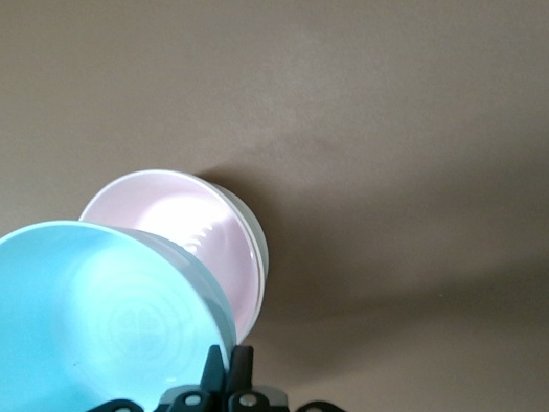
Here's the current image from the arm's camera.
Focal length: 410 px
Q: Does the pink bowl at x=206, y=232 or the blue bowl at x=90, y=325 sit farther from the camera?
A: the pink bowl
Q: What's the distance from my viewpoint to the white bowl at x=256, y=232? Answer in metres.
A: about 0.241 meters
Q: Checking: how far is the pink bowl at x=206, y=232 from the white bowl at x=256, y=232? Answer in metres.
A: about 0.038 meters
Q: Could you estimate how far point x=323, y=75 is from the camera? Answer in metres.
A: about 0.239 meters
